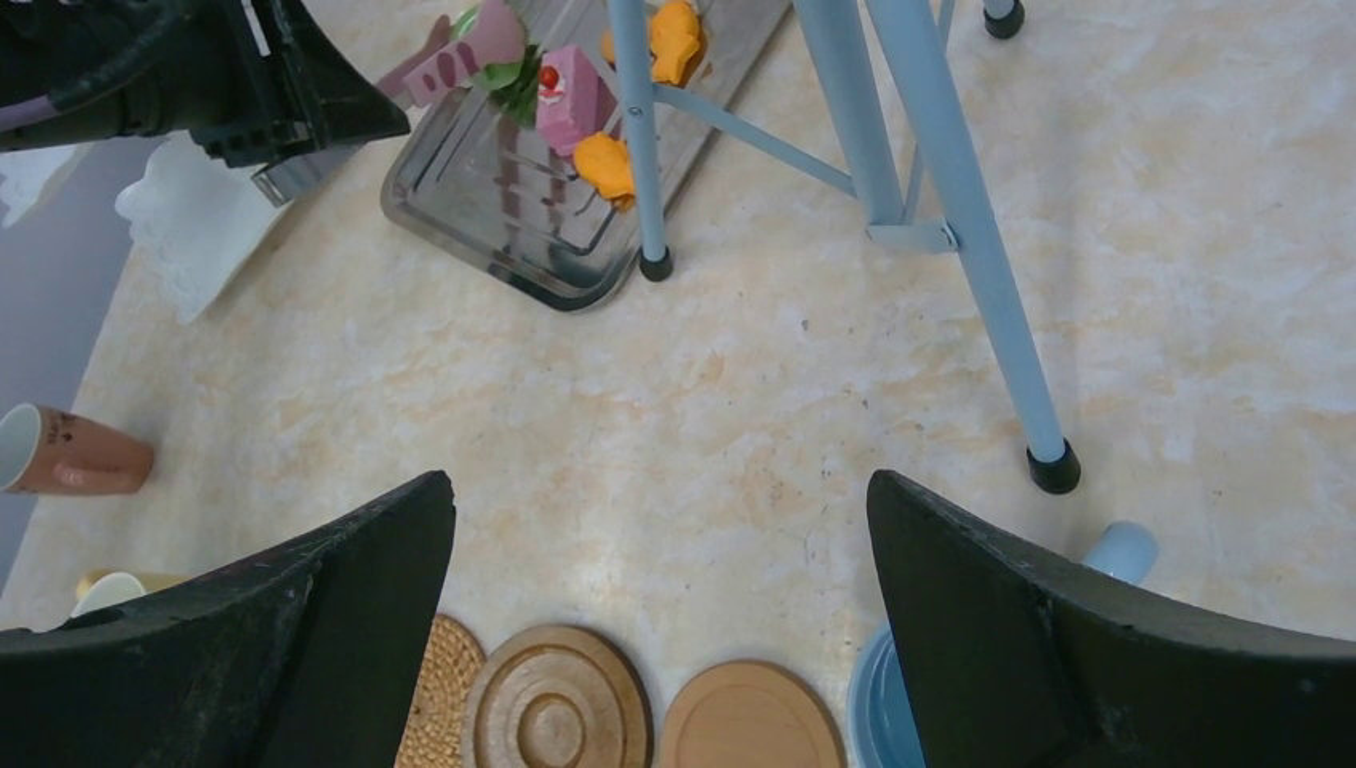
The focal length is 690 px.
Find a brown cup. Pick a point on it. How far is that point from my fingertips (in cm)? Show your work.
Where the fingertips would meet: pixel (660, 484), depth ≈ 14.9 cm
Brown cup: pixel (67, 456), depth ≈ 52.7 cm
Forward = object depth − fingertip depth = 52.7 − 14.9 = 37.8 cm
Right of the fingertips ≈ -46.8 cm
Down from the fingertips ≈ 3.2 cm
Total distance = √(forward² + right² + down²) = √(37.8² + (-46.8)² + 3.2²) = 60.2 cm
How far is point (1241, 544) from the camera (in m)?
0.275
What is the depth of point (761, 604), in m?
0.346
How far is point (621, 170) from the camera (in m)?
0.449
